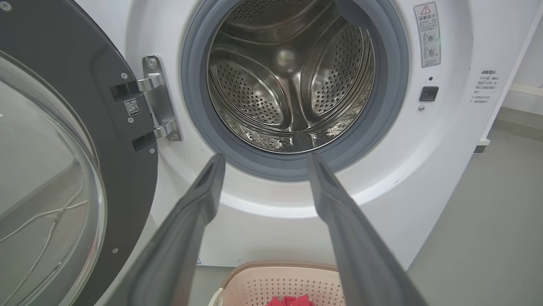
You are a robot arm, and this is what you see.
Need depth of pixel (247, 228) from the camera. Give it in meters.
Looks like 0.461 meters.
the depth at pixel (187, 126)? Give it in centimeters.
About 36.6 centimeters from the camera.
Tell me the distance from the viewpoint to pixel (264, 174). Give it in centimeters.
It's roughly 40.6 centimeters from the lens.
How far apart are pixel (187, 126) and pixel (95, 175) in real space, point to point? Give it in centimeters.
About 18.4 centimeters.
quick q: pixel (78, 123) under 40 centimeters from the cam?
Yep.
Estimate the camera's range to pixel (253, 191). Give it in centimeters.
Approximately 42.8 centimeters.
